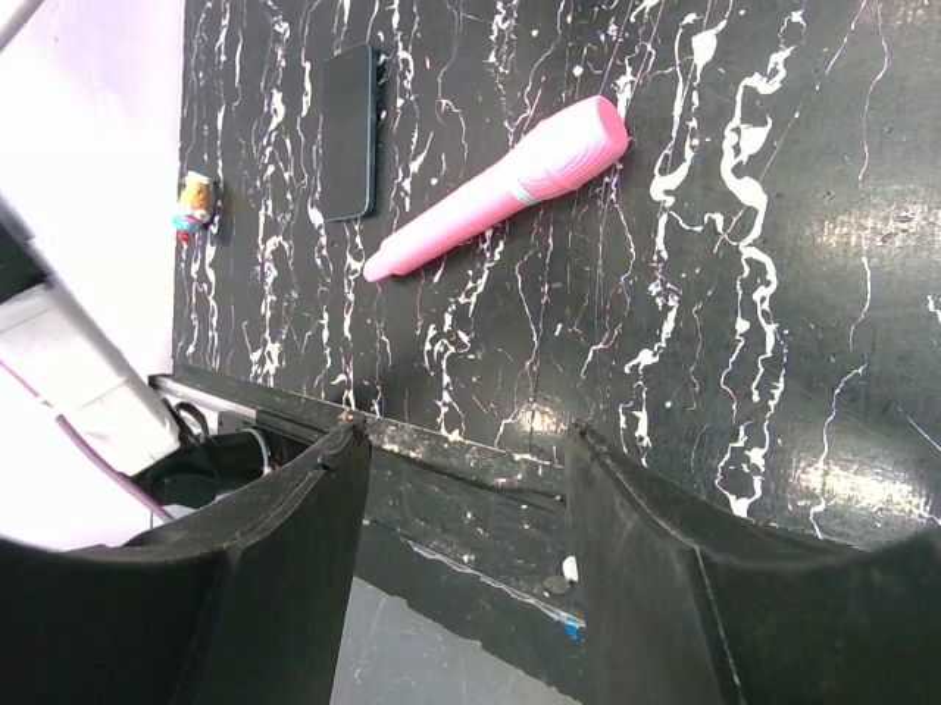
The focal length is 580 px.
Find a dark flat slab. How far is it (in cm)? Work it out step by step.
Pixel: (350, 132)
Endpoints: (343, 220), (356, 46)
Size in the image = √((356 - 343)² + (220 - 46)²) = 174 px
True size ≈ 15.2 cm
Depth = focal length · true size / size in the image = 580 · 15.2 / 174 = 50.7 cm
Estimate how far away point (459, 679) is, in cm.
44.1
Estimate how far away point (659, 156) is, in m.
0.332
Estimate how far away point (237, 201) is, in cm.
65.2
